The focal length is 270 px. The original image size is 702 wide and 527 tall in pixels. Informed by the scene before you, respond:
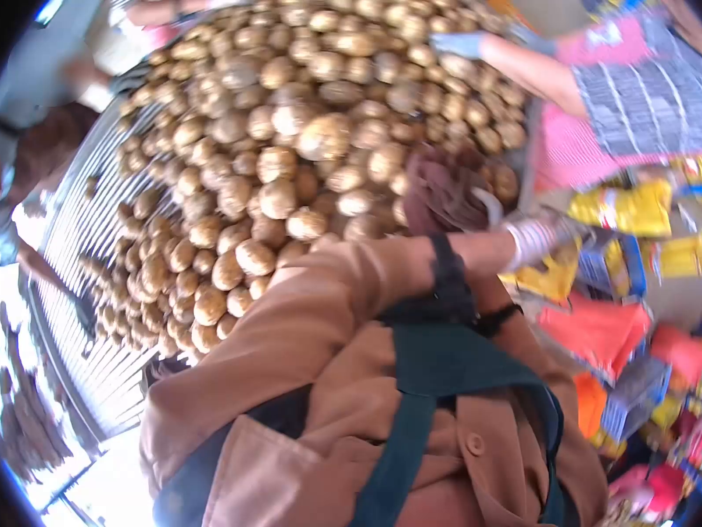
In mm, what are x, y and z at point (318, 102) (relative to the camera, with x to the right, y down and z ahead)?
(-63, -297, 433)

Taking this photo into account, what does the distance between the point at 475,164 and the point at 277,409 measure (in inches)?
18.81

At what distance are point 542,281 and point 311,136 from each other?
1.233 m

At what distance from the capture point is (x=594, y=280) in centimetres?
108.9

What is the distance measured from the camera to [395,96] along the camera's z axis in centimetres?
43.3

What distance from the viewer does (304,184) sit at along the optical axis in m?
0.459

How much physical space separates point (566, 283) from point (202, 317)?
0.875 m

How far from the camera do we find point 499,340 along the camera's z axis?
0.315 metres

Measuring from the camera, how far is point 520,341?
0.304 metres

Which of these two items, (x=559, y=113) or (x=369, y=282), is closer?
(x=369, y=282)

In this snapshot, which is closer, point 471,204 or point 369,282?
point 369,282

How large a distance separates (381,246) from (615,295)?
1.557m

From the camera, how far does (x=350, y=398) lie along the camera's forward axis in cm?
15.1

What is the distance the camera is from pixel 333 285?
25.8 centimetres

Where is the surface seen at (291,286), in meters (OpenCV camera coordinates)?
(-0.059, 0.023, 0.260)

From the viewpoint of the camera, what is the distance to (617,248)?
2.966 ft

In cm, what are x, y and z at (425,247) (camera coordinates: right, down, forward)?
(8.1, -1.8, 29.0)

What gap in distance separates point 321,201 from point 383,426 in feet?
1.375

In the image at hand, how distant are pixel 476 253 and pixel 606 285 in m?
1.436

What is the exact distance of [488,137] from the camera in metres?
0.456
